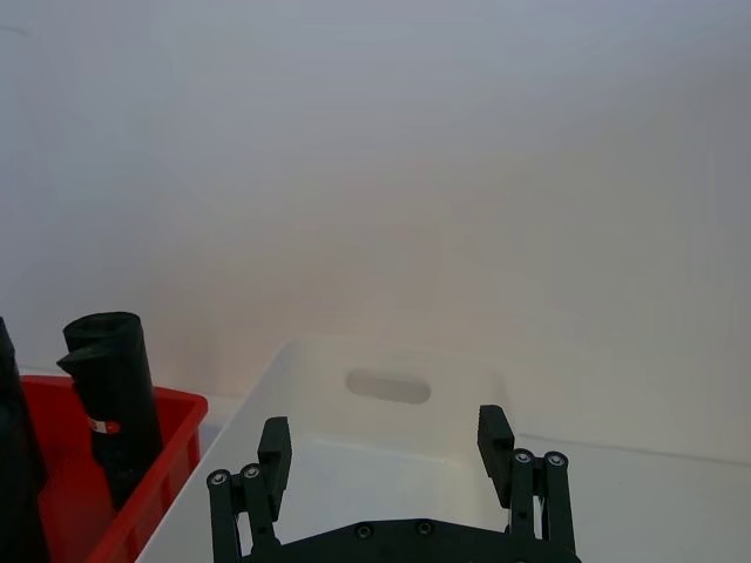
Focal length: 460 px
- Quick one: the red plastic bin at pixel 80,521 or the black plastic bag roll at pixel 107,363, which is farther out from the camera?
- The farther one is the red plastic bin.
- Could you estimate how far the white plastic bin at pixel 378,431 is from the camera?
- 0.439 meters or so.
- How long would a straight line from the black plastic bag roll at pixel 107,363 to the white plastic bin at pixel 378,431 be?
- About 0.242 meters.
